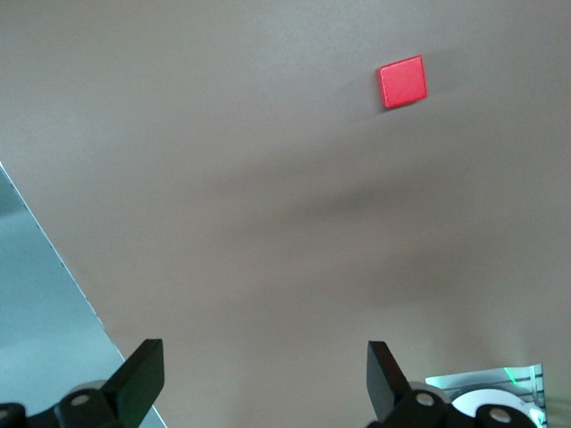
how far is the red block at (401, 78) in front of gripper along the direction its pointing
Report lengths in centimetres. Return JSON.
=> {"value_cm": 25.9}
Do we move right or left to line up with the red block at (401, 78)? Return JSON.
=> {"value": "right"}
